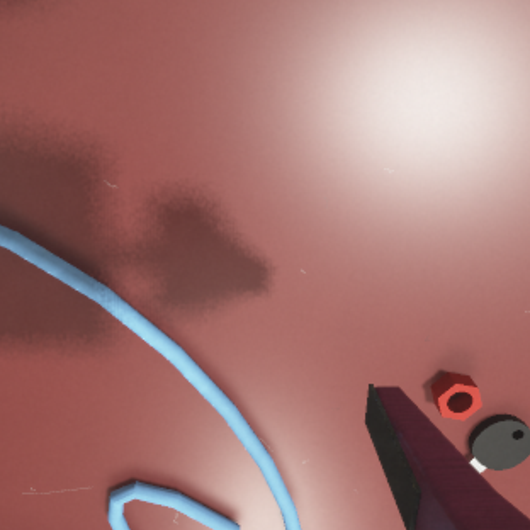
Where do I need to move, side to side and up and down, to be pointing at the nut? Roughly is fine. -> right 4 inches / down 2 inches
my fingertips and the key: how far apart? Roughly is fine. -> about 5 inches
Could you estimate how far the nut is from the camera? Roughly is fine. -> about 7 inches
